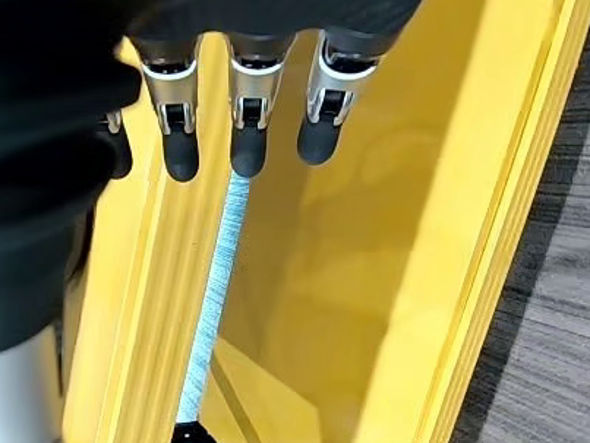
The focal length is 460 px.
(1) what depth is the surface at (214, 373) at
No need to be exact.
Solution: around 80 centimeters
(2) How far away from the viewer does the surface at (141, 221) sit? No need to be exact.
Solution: around 27 centimeters
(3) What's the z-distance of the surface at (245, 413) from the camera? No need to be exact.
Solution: around 73 centimeters
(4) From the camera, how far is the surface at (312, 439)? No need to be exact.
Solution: around 63 centimeters
